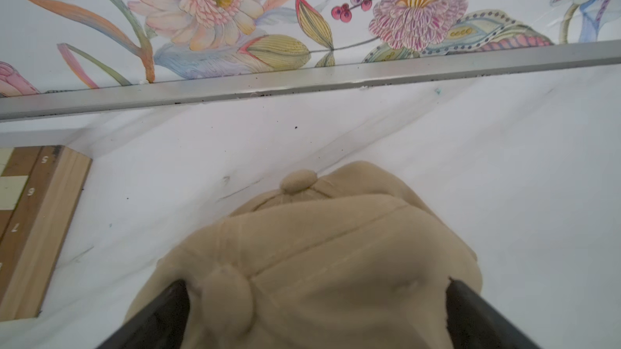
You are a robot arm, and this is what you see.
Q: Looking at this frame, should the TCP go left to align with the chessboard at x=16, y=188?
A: yes
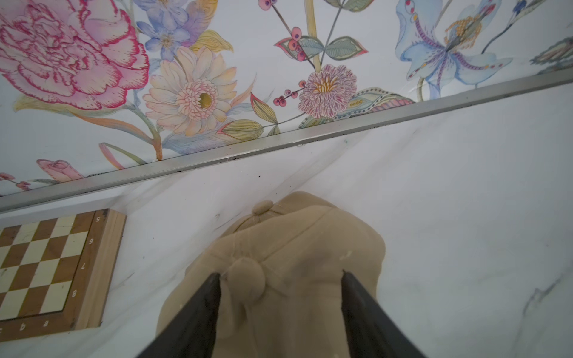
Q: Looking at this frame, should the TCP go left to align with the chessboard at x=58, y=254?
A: yes
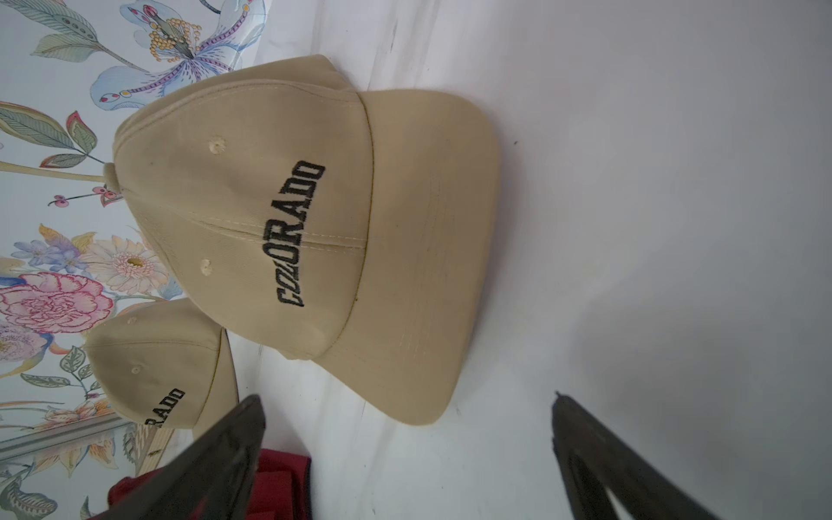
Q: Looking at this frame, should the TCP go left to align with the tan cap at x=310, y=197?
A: yes
